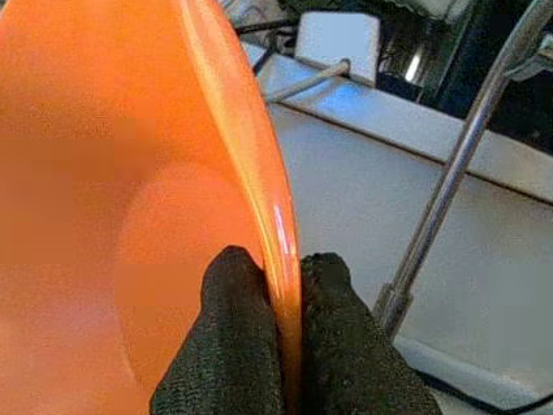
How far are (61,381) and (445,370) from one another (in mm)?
383

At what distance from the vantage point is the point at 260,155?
0.277 ft

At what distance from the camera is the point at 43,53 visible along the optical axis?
16.5 centimetres

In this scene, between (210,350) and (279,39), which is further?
(279,39)

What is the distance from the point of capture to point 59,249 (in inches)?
7.99

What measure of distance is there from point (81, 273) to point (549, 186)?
0.388m

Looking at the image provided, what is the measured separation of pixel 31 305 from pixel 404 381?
0.608 ft

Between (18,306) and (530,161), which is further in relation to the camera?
(530,161)

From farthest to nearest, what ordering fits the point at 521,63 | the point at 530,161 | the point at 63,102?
1. the point at 530,161
2. the point at 521,63
3. the point at 63,102

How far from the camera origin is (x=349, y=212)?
48.1 centimetres

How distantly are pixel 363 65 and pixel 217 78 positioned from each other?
35.8cm

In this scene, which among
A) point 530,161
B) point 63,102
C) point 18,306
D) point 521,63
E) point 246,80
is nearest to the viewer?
point 246,80

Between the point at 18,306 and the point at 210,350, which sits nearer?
the point at 210,350

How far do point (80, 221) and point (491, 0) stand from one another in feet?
1.612

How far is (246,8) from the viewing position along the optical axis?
466 millimetres

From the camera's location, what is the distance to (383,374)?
65mm

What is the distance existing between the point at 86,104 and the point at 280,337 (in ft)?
0.414

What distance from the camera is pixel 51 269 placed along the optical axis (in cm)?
20.5

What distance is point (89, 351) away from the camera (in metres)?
0.199

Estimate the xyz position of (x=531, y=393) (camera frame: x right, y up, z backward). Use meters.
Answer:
(0.232, -0.171, -0.480)

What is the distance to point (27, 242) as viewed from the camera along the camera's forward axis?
20.5 cm

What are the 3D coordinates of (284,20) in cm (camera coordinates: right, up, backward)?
(0.5, 16.6, -47.1)

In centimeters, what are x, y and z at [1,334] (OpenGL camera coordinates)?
(-11.6, -5.4, -20.6)
